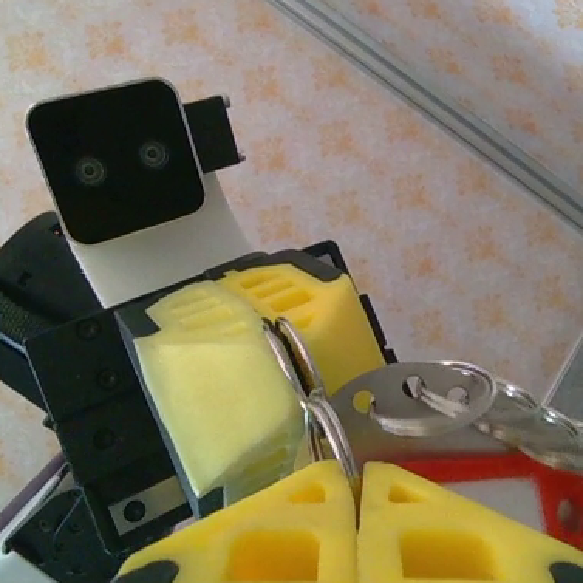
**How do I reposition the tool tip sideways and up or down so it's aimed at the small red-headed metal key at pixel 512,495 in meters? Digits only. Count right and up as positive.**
(0.03, -0.01)

